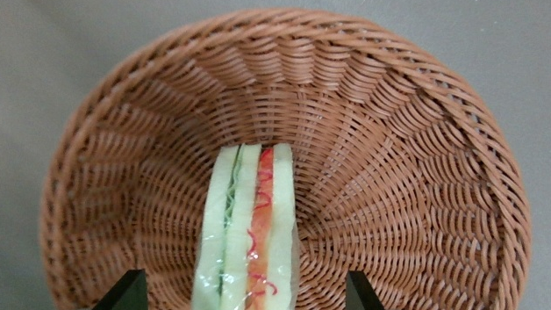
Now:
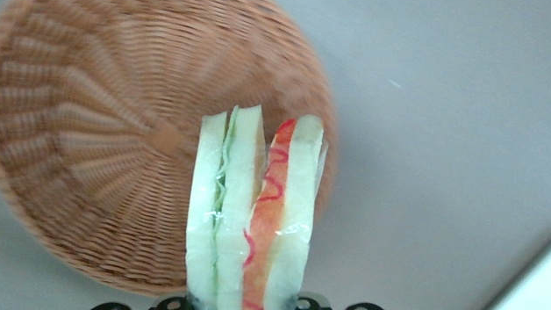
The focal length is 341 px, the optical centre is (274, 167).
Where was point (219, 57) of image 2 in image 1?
[379, 168]
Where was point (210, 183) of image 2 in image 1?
moved
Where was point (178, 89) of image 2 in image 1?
[313, 188]
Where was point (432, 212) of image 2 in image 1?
out of view
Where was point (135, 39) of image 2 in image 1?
[285, 116]
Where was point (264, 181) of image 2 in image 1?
moved
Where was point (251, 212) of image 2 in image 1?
moved
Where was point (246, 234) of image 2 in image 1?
moved
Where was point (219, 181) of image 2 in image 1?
moved
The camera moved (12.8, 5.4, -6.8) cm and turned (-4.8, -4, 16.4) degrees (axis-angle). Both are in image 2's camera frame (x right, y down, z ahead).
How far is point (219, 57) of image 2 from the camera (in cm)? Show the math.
In image 1: (379, 168)
Lens distortion: small
Without the rotation = (379, 168) rotated by (4.8, 4, -16.4) degrees = (398, 105)
Disparity in x = 398 - 219 = 179 px
Pixels from centre = 398 - 274 = 124 px
Depth = (focal length * move right - pixels from centre * move ahead) / disparity = (341 * 12.8 - 124 * (-6.8)) / 179 = (4364.8 - (-843.2)) / 179 = 5208 / 179 = 29.1 cm
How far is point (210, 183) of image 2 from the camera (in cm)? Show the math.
In image 1: it moved, so can't triangulate
Estimated depth ≈ 12.7 cm
